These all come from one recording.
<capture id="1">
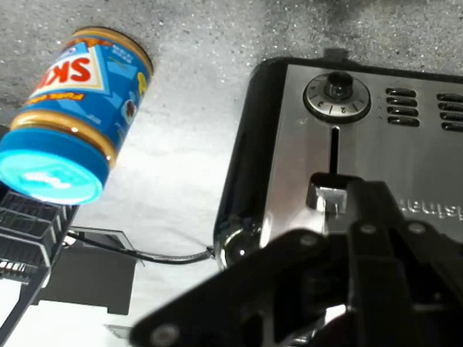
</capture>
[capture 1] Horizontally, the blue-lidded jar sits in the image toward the left.
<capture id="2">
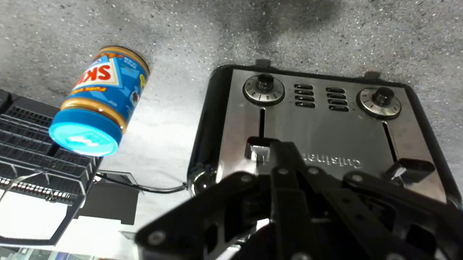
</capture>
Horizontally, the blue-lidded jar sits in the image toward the left.
